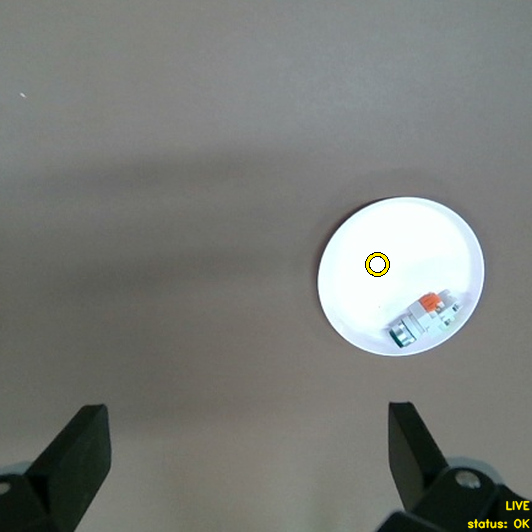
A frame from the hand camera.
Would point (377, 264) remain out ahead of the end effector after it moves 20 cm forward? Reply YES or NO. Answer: YES.
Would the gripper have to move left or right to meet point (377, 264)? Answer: Right.
